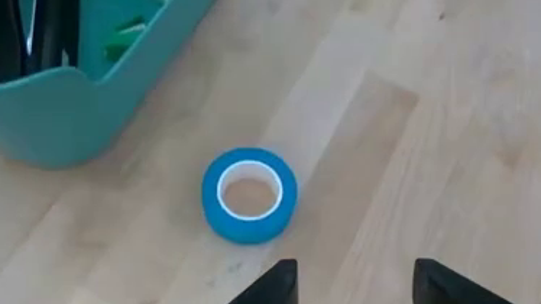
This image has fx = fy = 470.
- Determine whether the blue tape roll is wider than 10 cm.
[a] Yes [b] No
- [b] No
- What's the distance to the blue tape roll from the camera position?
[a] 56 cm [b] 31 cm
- [b] 31 cm
